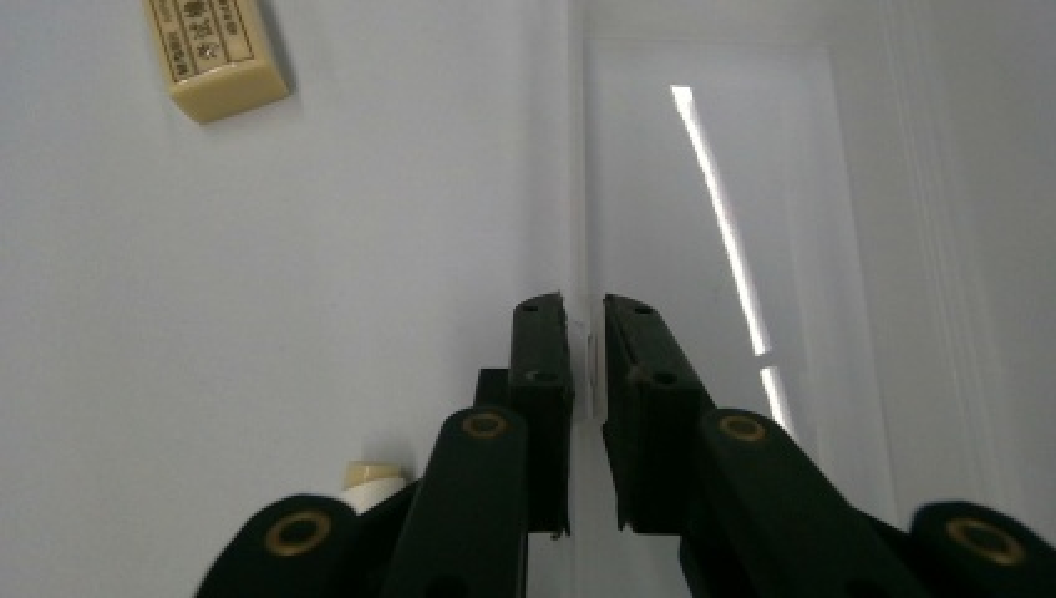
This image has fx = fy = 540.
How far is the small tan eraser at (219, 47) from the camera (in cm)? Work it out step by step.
Real size ≈ 2.3 cm
Endpoints: (163, 66), (264, 32)
Apparent size = √((264 - 163)² + (66 - 32)²) = 107 px
Distance = focal length · real size / apparent size = 540 · 2.3 / 107 = 11.6 cm
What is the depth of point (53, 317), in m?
0.12
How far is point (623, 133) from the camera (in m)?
0.13
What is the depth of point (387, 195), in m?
0.13
